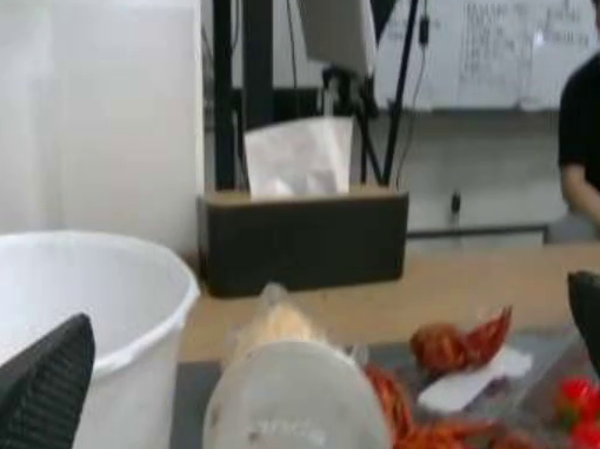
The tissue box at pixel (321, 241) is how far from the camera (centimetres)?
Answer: The depth is 64.6 cm.
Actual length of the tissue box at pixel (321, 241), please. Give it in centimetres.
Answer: Estimated 24.2 cm.
